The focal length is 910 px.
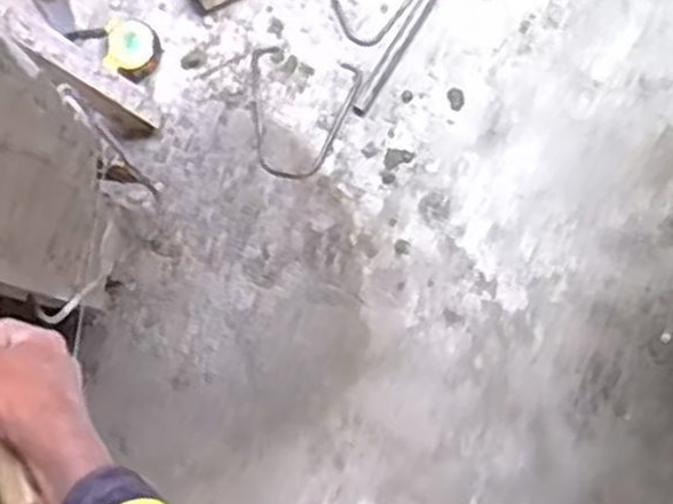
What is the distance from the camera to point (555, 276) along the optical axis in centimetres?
125.9

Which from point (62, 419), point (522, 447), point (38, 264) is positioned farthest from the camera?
point (522, 447)

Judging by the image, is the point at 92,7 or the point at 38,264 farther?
the point at 92,7

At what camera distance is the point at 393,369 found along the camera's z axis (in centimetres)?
125.1

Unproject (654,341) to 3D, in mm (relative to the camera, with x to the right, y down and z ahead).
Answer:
(430, 122, 1234)

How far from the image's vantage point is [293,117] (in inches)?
50.73

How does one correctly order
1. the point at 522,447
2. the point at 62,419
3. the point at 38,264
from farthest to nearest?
the point at 522,447, the point at 38,264, the point at 62,419

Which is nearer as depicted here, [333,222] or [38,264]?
[38,264]

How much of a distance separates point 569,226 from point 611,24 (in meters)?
0.30

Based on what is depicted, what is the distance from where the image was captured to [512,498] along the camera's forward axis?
121.9 centimetres

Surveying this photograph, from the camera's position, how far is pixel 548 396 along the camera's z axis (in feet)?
4.02

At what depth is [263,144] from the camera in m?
1.28

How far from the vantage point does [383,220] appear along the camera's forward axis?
1.27m

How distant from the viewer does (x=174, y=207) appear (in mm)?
1268

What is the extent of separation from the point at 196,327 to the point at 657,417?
0.63 metres

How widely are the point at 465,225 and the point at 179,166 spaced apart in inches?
16.18

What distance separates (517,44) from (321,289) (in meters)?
0.45

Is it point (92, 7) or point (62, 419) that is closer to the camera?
point (62, 419)

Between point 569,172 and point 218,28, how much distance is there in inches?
21.34

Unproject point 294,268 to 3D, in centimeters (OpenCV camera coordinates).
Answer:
(-5.8, 2.3, 126.0)

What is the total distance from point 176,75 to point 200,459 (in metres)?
0.54

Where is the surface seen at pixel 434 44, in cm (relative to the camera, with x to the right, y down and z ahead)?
(14.1, -29.9, 130.2)

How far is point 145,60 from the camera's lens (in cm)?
126.5
